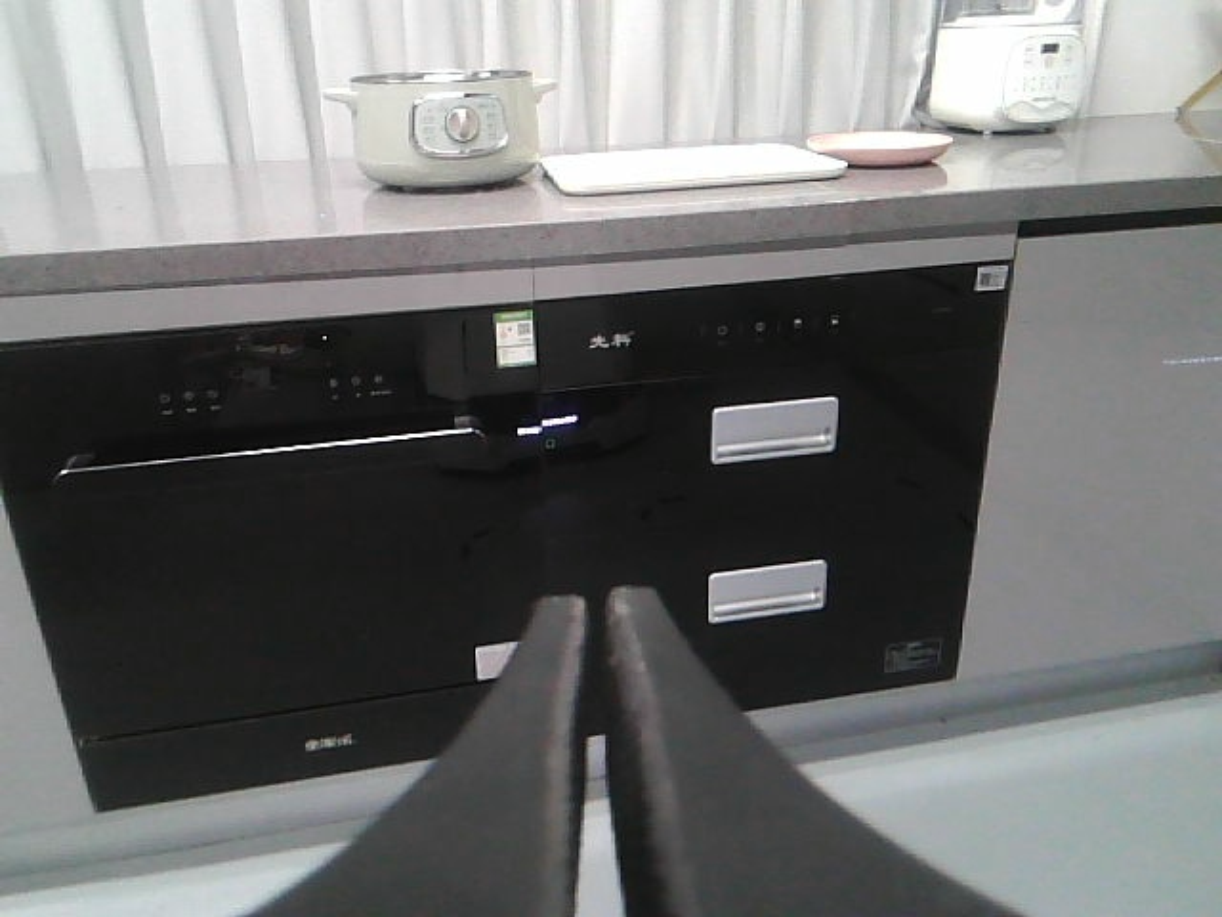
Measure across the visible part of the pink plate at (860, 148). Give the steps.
Actual size ≈ 18.3 cm
Opposite edges: (808, 148), (946, 148)
Size in pixels = 946 - 808 = 138 px
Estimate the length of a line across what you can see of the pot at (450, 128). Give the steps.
Actual size ≈ 23.2 cm
Opposite edges: (354, 128), (537, 128)
Size in pixels = 537 - 354 = 183 px
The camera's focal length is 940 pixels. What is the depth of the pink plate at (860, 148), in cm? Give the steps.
Distance from the camera = focal length · actual size / size in pixels = 940 · 18.3 / 138 = 124.7 cm
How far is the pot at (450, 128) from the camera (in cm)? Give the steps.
Distance from the camera = focal length · actual size / size in pixels = 940 · 23.2 / 183 = 119.2 cm
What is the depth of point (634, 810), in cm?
8.9
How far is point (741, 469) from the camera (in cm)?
119.0
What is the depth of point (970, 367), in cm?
119.7
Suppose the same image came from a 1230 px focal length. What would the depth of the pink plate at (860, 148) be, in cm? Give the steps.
Distance from the camera = focal length · actual size / size in pixels = 1230 · 18.3 / 138 = 163.1 cm
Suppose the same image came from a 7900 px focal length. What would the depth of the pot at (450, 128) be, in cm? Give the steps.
Distance from the camera = focal length · actual size / size in pixels = 7900 · 23.2 / 183 = 1001.5 cm
